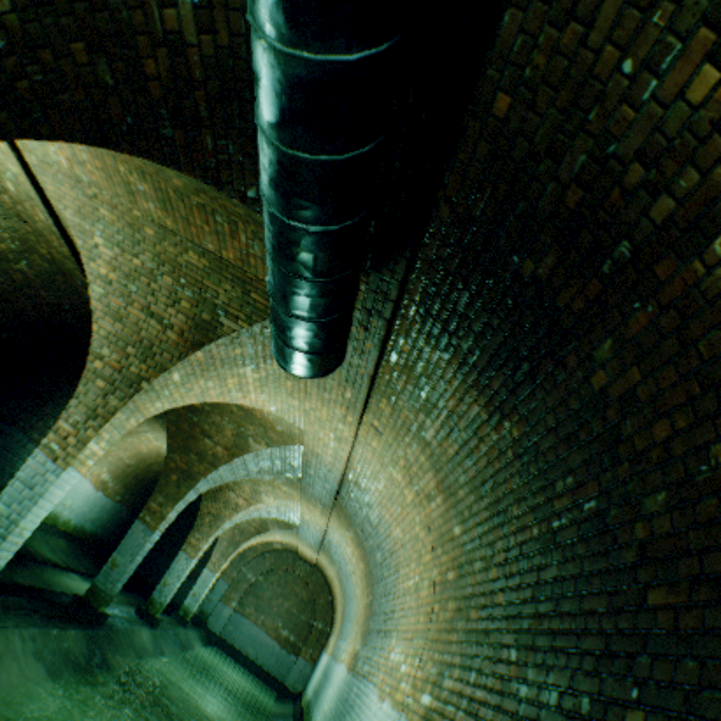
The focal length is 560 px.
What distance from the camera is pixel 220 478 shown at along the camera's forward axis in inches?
471

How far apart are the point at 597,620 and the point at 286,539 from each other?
2010cm

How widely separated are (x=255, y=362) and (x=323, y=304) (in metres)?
3.85

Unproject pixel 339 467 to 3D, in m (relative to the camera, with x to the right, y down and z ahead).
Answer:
(-0.42, 1.75, 9.72)

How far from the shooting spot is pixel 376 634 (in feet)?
34.6

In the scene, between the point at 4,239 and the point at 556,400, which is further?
the point at 4,239

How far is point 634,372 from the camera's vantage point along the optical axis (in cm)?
282

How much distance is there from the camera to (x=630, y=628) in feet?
8.99

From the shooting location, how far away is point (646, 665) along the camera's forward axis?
2.54m

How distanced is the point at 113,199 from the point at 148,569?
22.5 m

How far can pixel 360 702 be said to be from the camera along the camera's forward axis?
897cm

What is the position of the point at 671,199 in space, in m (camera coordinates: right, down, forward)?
(1.23, -0.66, 2.33)

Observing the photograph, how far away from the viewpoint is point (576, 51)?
92.2 inches

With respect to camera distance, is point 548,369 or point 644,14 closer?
point 644,14

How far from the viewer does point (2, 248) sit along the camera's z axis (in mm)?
8851

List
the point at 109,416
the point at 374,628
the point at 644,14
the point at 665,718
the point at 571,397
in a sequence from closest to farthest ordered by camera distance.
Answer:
1. the point at 644,14
2. the point at 665,718
3. the point at 571,397
4. the point at 109,416
5. the point at 374,628

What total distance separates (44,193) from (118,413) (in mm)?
3099

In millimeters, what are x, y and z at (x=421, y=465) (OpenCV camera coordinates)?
(651, 1158, 6675)

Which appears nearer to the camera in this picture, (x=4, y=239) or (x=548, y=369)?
(x=548, y=369)

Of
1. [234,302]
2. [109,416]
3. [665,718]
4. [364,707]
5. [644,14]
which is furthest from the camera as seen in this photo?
[364,707]

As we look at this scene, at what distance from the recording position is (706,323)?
234 centimetres

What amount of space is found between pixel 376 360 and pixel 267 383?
2.63 m

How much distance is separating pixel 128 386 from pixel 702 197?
6356 millimetres
